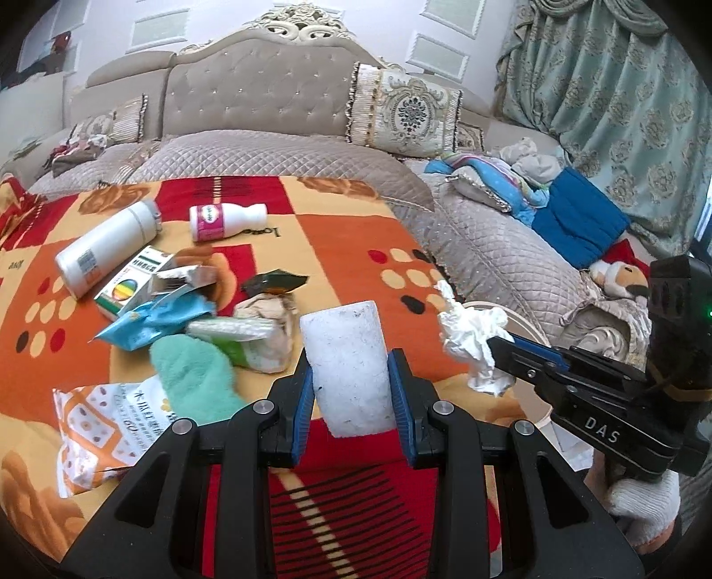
Need the farther of the spot at 312,151 and the white foam block at 346,352 from the camera.
the spot at 312,151
Answer this for the image: the small box at 134,281 closer to the camera than the grey sofa at 285,147? Yes or no?
yes
whether the green cloth at 196,379 is farther from the viewer than the pink-labelled bottle at 223,218
Yes or no?
no
Range to the blue wrapper at 156,321 in millimetres?
183 millimeters
From this vantage point, how far off is the tan wad at 267,312 in millimetres?
224 millimeters
Of the spot at 362,346 and the spot at 458,431, which is a longer way from the camera?
the spot at 362,346
Which of the spot at 276,116 or the spot at 266,253 is the shorter distance from the camera?
the spot at 266,253
